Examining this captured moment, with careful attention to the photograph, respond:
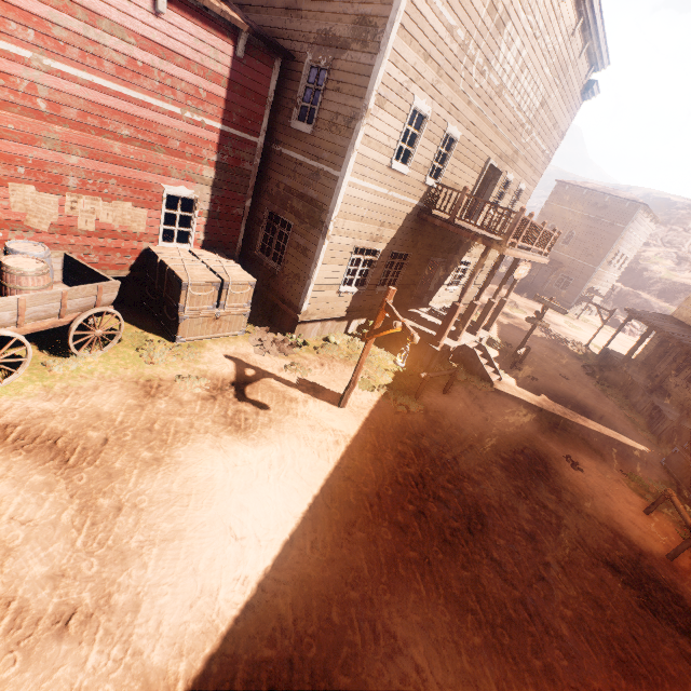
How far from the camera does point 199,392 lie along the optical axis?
7641mm

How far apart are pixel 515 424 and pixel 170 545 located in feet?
34.2

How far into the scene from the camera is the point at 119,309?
9328 millimetres

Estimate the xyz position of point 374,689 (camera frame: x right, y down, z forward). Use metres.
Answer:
(0.35, 4.26, 4.28)

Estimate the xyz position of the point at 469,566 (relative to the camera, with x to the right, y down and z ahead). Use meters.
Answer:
(2.23, 3.98, 6.23)

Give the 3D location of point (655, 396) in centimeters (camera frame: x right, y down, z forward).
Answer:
(1484, 245, 1652)

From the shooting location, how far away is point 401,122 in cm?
901

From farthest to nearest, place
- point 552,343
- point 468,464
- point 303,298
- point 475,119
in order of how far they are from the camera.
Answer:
1. point 552,343
2. point 475,119
3. point 303,298
4. point 468,464

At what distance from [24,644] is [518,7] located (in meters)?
16.3

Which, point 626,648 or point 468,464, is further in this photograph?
point 468,464

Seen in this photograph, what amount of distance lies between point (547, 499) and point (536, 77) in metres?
14.0

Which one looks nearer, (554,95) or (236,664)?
(236,664)

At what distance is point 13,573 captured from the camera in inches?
159

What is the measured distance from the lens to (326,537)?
18.9 feet

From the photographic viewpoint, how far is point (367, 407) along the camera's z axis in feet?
30.8

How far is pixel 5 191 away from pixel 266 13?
27.0ft

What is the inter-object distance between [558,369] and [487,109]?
43.5 feet

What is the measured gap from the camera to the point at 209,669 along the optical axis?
3922 mm

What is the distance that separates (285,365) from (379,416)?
294 centimetres

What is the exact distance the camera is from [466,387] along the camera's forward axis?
12.6m

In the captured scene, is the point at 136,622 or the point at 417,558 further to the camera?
the point at 417,558

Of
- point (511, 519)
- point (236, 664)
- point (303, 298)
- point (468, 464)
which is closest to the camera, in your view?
point (236, 664)

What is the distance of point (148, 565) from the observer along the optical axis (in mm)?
4562
